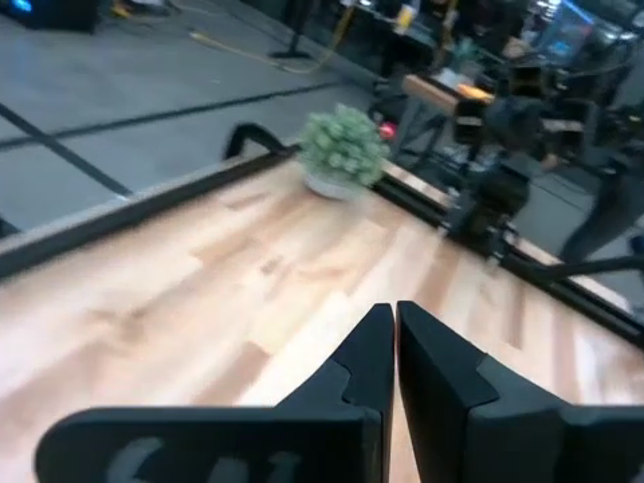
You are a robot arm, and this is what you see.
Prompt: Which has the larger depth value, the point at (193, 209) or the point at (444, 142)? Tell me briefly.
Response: It would be the point at (444, 142).

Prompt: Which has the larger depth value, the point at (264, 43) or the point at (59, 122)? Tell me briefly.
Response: It would be the point at (264, 43).

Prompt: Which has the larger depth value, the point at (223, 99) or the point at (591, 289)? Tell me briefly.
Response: It would be the point at (223, 99).

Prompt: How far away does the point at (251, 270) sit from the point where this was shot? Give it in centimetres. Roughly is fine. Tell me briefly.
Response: Depth: 53 cm.

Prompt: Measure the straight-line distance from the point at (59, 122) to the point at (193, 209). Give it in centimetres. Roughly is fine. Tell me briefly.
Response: I'd say 200 cm.

